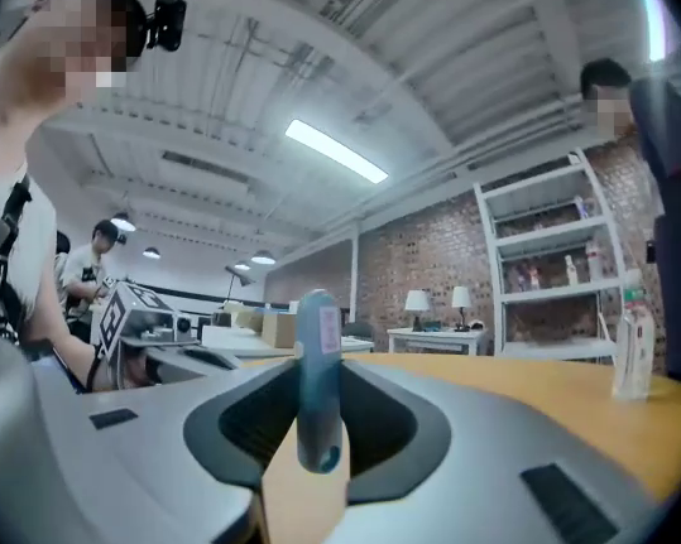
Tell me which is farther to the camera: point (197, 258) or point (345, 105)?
point (197, 258)

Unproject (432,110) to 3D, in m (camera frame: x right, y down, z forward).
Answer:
(1.010, -1.668, 1.529)

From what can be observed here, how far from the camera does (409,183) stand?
2241 millimetres

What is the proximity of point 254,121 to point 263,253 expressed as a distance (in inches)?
93.76

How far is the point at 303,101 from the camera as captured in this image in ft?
4.91

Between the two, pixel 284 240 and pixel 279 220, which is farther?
pixel 284 240

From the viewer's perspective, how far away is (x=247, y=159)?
2.06 metres

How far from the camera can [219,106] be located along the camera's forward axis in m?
1.39

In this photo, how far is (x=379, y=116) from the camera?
1679 mm

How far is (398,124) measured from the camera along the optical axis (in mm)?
1751

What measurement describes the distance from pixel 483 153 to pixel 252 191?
331.4 cm

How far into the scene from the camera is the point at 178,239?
157.69 inches

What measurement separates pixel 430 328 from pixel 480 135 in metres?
1.89

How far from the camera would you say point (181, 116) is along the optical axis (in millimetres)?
1360

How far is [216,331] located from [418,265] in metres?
2.30

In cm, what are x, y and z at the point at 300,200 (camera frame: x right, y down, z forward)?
(-72.4, -131.1, 326.1)

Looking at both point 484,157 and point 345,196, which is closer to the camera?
point 484,157
